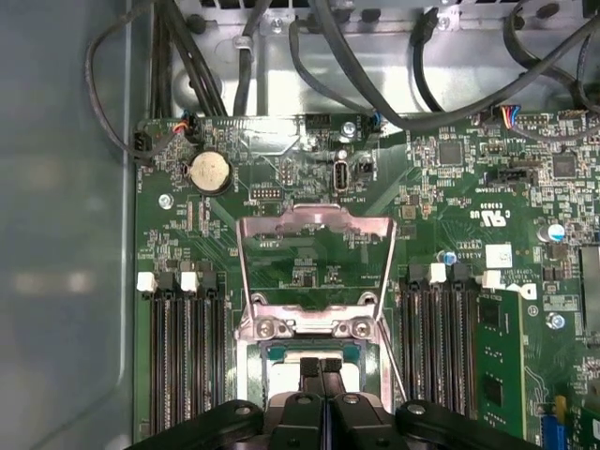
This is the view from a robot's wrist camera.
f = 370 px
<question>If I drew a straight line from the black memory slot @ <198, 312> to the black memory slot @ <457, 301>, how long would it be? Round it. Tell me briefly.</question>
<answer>~13 centimeters</answer>
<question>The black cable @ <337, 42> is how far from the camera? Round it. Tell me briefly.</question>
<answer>It's about 13 centimeters away.</answer>
